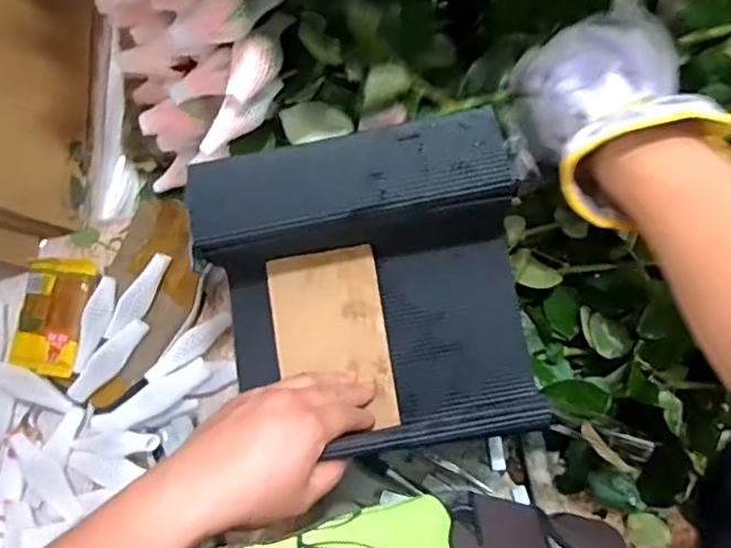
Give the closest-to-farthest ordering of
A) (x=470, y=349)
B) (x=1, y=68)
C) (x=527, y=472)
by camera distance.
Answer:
1. (x=470, y=349)
2. (x=527, y=472)
3. (x=1, y=68)

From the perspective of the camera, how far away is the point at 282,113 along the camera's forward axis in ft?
1.80

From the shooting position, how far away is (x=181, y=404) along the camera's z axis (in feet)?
1.90

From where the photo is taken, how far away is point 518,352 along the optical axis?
448 mm

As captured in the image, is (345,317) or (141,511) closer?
(141,511)

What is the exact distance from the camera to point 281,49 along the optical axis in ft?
1.69

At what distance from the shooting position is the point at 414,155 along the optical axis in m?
0.43

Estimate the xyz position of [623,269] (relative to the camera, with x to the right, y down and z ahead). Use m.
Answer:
(0.193, -0.003, 0.471)

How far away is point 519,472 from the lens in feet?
1.82

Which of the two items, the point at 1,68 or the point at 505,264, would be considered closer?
the point at 505,264

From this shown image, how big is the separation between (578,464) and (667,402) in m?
0.12

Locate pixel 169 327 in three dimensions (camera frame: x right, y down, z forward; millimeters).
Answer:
(-181, 51, 610)

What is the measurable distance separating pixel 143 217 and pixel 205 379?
0.583 ft

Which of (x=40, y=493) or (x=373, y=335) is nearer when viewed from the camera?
(x=373, y=335)

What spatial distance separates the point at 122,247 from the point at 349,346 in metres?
0.30

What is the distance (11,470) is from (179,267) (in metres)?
0.23

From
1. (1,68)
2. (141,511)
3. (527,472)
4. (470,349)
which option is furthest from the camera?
(1,68)

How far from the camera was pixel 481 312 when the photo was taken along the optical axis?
46.6cm

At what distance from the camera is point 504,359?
447mm

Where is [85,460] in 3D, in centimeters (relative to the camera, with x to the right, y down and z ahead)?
(-25.6, 17.3, 60.5)

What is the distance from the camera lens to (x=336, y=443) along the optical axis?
0.39 metres

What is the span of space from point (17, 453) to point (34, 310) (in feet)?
0.43

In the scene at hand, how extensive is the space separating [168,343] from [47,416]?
132 mm
